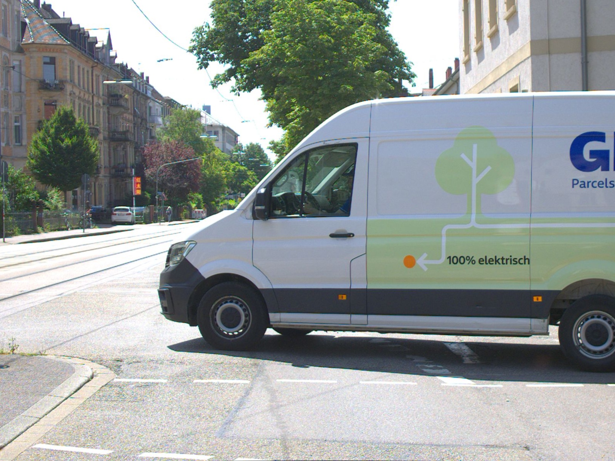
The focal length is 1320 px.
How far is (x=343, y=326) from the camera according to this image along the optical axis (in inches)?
507

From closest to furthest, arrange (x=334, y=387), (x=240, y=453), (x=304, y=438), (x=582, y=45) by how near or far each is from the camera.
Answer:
(x=240, y=453)
(x=304, y=438)
(x=334, y=387)
(x=582, y=45)

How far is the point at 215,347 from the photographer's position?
13568 mm

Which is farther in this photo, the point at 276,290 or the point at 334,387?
the point at 276,290

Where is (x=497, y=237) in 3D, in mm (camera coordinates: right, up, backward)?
(1766, -61, -12213)

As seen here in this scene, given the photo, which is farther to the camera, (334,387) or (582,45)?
(582,45)

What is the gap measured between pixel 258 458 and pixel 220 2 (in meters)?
57.1

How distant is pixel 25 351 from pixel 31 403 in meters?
2.87

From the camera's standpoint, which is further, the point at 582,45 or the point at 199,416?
the point at 582,45

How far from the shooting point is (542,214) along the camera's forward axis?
12.1 metres

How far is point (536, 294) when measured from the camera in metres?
12.0

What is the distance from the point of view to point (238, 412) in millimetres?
9767

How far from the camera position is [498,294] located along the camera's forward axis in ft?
40.0

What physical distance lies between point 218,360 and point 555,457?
5.01 meters

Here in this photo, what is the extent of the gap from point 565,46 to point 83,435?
16.1 metres

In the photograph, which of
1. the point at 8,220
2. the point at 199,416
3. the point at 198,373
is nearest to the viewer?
the point at 199,416

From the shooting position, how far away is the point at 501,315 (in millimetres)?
12204

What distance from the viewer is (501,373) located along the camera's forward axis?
12.1 m

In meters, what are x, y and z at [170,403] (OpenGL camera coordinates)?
(-1.06, -1.33, -10.21)

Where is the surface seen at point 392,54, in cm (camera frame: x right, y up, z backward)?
(401, 826, -6226)

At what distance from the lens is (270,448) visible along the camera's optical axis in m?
8.34

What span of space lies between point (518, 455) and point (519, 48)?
61.4 ft

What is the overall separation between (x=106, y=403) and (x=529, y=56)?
16.3 metres
